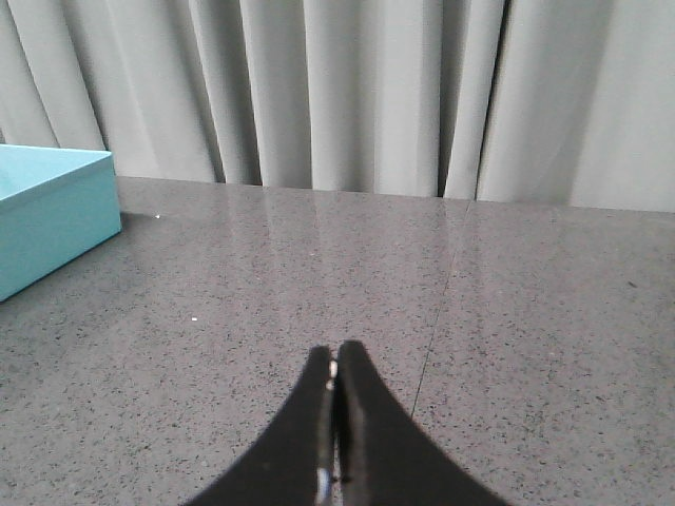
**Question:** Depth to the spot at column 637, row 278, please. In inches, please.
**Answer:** 19.9 inches or so.

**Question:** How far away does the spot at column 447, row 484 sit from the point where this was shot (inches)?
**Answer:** It's 2.5 inches away.

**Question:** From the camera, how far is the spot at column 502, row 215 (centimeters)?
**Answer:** The depth is 65.3 centimeters.

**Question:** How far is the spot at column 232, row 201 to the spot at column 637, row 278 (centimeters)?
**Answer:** Close to 51.3 centimeters.

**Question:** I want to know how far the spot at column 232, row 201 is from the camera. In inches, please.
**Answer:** 29.6 inches, roughly.

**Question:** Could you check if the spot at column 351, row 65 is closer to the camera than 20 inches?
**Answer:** No

